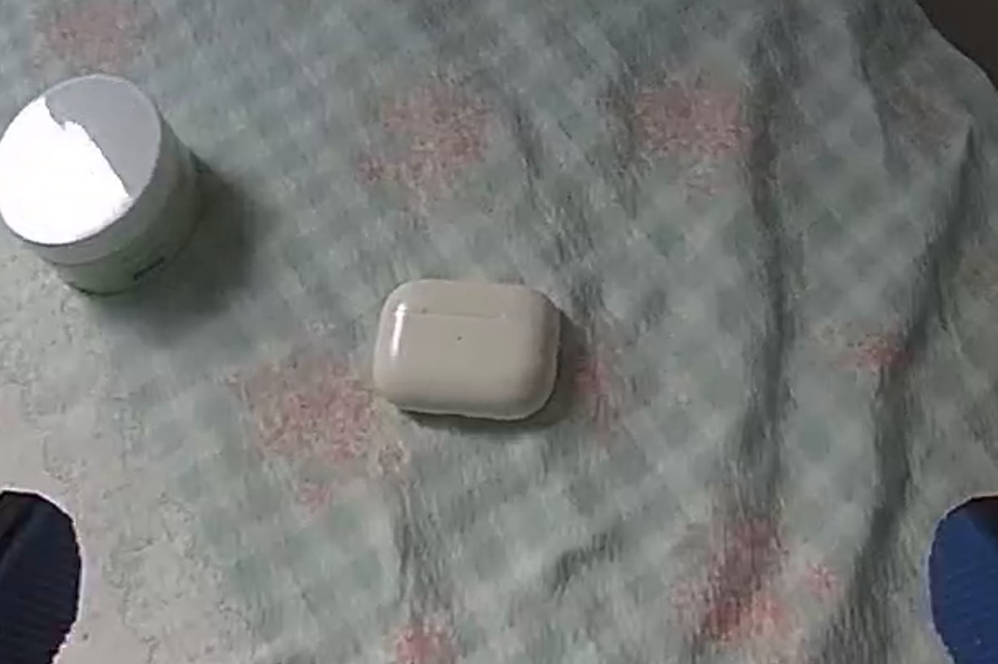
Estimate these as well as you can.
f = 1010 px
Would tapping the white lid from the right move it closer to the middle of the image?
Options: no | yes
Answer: no
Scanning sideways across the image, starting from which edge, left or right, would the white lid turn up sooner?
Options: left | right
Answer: left
